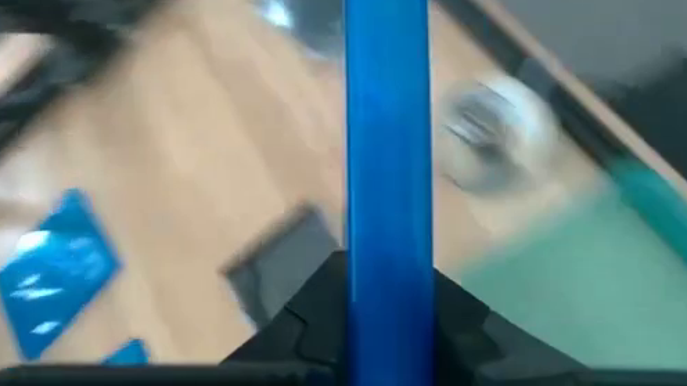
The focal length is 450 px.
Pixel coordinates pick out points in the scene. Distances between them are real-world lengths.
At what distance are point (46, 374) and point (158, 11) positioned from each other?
2.084 feet

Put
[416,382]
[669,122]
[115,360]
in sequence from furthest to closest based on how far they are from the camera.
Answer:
[115,360] > [669,122] > [416,382]

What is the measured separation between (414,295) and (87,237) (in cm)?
56.7

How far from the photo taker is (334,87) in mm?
462

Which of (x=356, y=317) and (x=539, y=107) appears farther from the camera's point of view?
(x=539, y=107)

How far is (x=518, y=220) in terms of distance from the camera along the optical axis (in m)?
0.376

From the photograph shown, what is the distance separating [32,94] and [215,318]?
0.432 metres

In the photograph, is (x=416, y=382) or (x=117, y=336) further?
(x=117, y=336)

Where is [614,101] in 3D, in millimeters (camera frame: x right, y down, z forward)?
(224, -76, 376)

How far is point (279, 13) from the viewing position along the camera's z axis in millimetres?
504

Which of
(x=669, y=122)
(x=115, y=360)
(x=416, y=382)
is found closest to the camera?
(x=416, y=382)

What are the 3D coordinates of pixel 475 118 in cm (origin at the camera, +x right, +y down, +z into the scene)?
(11.0, -6.2, 37.7)

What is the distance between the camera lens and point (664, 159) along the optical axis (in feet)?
1.162

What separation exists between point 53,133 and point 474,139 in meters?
0.554

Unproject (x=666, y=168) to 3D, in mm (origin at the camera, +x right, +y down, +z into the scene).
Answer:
(244, -19, 343)

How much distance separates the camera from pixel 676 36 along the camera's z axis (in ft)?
1.228

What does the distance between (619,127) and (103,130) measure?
56.8cm

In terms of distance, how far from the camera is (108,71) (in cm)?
58.3

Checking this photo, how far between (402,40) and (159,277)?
47.8 centimetres

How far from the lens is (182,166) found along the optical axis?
1.672ft

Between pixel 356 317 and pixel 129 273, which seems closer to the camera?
pixel 356 317

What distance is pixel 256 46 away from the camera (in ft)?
1.668

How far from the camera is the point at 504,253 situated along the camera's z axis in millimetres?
374
